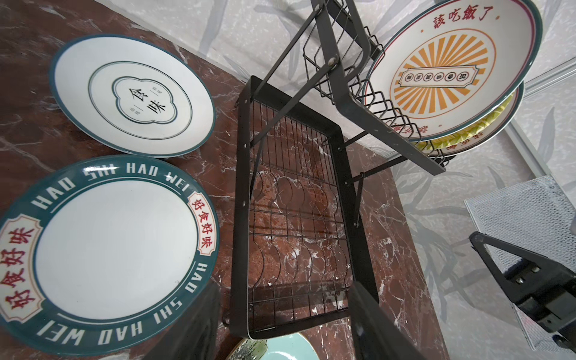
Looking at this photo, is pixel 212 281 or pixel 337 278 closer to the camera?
pixel 212 281

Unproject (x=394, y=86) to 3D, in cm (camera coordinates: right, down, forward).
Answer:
(17.8, -14.4, 33.5)

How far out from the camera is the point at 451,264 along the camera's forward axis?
2.242 feet

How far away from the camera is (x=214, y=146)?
1.214ft

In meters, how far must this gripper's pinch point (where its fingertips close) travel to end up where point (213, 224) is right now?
0.227

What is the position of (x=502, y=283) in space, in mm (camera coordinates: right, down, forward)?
(286, 129, 266)

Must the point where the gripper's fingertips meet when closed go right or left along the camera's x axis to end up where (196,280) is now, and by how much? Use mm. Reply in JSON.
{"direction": "left", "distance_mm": 116}

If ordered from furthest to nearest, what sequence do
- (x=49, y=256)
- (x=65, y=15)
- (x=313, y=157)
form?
(x=313, y=157) → (x=65, y=15) → (x=49, y=256)

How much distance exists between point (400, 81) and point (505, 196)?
0.537m

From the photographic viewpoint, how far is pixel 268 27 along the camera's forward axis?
16.89 inches

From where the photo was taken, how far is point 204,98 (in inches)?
14.60

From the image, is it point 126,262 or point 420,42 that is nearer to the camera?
point 126,262

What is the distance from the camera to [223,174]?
36.0 cm

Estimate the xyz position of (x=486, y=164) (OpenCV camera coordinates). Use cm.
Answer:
(66.1, -4.5, 66.5)

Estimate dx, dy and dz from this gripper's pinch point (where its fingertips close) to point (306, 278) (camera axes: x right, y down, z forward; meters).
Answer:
(0.038, 0.128, 0.293)

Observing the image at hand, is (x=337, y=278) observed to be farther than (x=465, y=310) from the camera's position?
No

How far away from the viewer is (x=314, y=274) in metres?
0.402

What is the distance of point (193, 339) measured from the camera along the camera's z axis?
0.225 ft

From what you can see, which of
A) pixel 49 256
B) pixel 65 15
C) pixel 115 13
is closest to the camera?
pixel 49 256

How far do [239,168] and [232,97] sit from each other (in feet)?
0.622

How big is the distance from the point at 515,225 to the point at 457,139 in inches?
20.66

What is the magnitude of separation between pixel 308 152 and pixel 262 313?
0.359m

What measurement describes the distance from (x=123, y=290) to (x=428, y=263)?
880mm

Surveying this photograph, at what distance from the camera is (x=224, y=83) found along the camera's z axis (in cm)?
44.3

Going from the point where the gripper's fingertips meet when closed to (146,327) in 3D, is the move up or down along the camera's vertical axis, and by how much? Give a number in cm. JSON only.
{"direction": "down", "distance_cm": 9.7}

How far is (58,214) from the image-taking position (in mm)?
210

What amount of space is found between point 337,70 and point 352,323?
0.660ft
